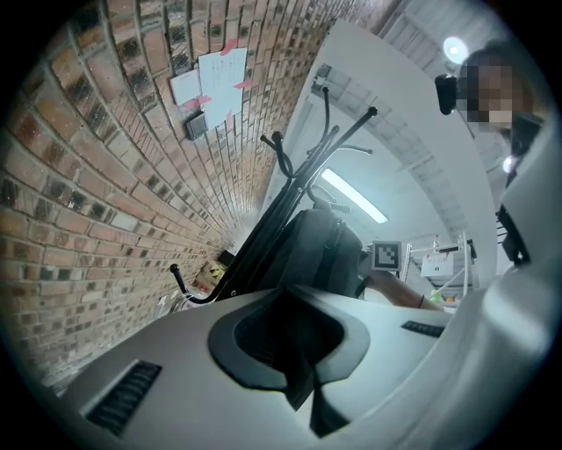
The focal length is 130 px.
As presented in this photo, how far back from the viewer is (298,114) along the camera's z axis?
1143 mm

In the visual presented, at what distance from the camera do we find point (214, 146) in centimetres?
53.6

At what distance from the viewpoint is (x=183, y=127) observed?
32.4cm

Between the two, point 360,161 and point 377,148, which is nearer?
point 377,148

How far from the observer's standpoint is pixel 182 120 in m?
0.302

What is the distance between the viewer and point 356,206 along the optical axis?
86.32 inches

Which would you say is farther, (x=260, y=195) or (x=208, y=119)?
(x=260, y=195)

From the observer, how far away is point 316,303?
0.078 m

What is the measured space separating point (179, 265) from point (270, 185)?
1889 mm

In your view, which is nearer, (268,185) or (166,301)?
(166,301)

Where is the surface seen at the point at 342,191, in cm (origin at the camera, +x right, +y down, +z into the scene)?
(79.7, -44.0, 161.4)

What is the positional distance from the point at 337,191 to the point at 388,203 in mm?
850

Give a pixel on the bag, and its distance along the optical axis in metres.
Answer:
(320,255), 0.138 metres

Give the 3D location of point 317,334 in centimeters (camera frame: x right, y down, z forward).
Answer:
(2.4, 7.2, 7.0)

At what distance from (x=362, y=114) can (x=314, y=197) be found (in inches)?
60.54

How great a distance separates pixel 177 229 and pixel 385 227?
295.4cm

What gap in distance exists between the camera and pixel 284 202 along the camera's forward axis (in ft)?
0.926

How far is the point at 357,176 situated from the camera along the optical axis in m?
1.670
